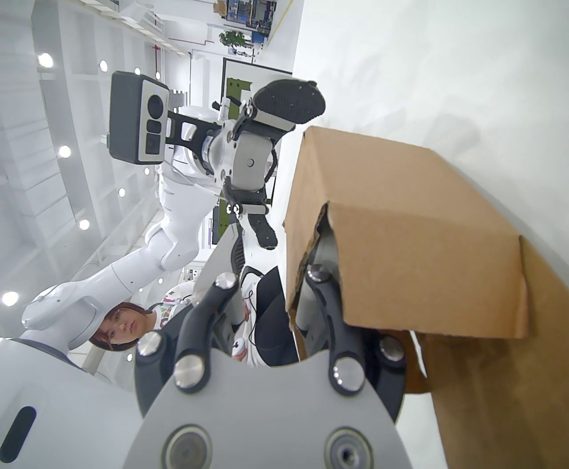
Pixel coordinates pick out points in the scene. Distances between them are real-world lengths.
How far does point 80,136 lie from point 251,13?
3635 mm

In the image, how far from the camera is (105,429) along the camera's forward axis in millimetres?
283

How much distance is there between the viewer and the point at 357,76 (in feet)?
0.70

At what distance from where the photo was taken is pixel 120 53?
390.3 cm

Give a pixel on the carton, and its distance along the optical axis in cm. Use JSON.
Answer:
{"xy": [401, 231], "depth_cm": 6.8}

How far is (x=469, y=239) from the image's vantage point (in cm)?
6.7

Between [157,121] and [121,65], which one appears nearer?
[157,121]

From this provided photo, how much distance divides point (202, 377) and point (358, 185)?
0.267 ft

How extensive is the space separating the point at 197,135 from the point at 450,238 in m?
0.25

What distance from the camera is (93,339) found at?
0.68 metres

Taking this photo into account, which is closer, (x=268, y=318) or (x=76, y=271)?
(x=268, y=318)

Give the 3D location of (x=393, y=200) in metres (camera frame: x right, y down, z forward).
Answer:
(0.042, -0.008, 0.078)

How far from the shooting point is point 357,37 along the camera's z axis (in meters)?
0.21

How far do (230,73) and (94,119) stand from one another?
4.33m

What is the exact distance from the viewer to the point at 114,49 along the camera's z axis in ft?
12.34

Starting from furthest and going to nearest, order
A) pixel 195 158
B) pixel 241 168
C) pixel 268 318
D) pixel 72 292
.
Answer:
pixel 268 318 > pixel 72 292 > pixel 195 158 > pixel 241 168

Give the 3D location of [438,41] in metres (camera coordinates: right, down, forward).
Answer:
(0.103, -0.116, 0.125)

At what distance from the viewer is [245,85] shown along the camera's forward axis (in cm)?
69.9
